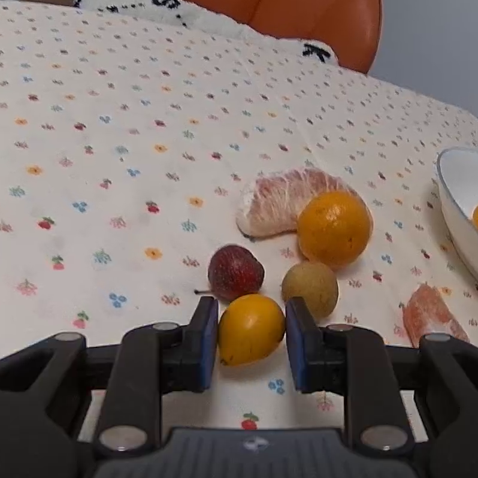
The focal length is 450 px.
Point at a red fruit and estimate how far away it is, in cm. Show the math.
Pixel: (236, 273)
Edges: (208, 280), (259, 262)
Size in the image = sqrt((259 - 208)^2 + (280 - 262)^2) = 54 px
Real size: about 2.3 cm
Distance = focal length * real size / size in the image = 450 * 2.3 / 54 = 19.2 cm
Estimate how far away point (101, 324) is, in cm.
15.9
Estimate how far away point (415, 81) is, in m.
1.440
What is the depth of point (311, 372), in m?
0.101
